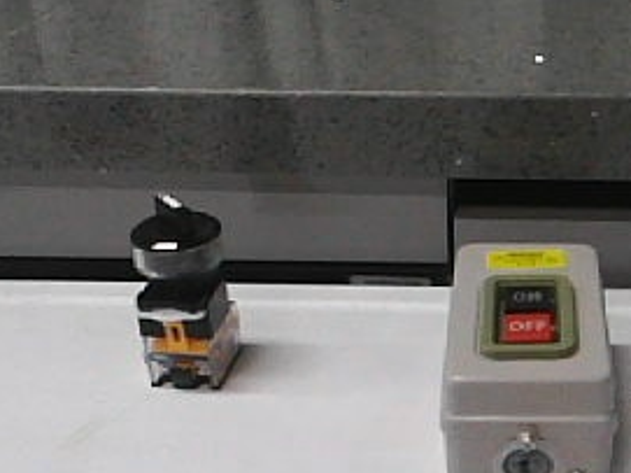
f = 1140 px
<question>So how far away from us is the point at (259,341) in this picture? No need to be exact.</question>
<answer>Around 0.49 m.</answer>
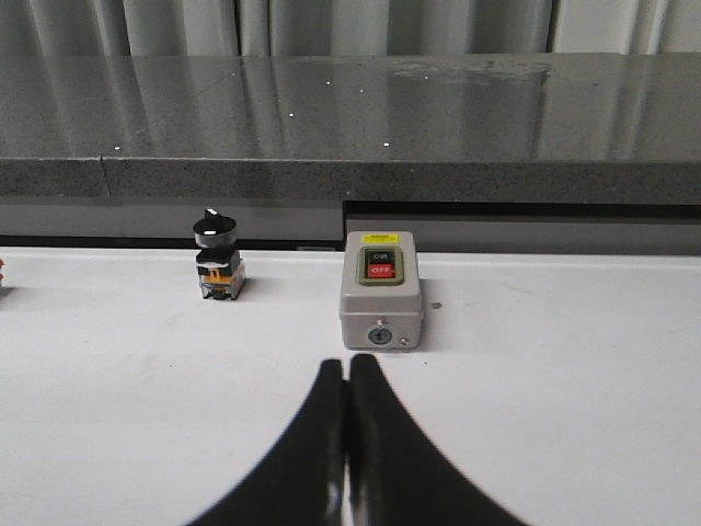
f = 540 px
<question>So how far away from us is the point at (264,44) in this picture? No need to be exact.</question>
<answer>Around 1.02 m.</answer>
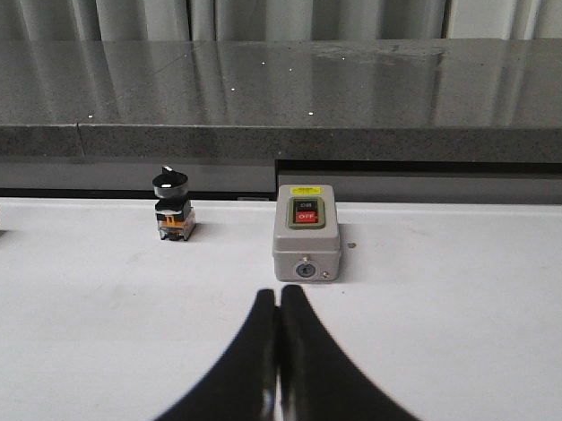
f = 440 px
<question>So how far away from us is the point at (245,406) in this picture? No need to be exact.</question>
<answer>Around 0.06 m.</answer>
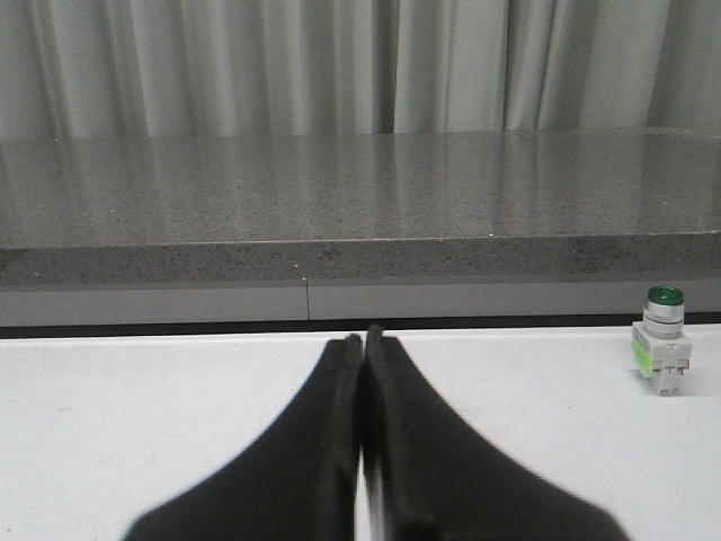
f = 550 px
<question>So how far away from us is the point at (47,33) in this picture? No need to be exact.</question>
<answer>Around 1.06 m.</answer>
